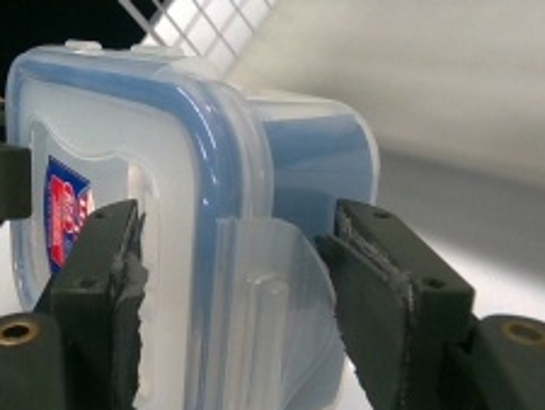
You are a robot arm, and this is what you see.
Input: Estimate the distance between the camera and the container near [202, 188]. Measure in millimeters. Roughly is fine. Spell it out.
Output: Eighty-three millimetres
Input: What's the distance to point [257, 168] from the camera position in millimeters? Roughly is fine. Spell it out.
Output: Eighty-five millimetres
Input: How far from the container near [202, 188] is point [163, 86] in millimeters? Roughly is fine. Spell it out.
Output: Twenty-two millimetres
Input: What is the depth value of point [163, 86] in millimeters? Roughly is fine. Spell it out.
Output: Ninety-two millimetres
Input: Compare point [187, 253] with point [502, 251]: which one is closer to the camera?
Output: Point [187, 253]
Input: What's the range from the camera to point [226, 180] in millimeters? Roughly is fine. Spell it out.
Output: Eighty-two millimetres
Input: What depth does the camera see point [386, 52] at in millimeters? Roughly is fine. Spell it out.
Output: Three hundred fifty-six millimetres
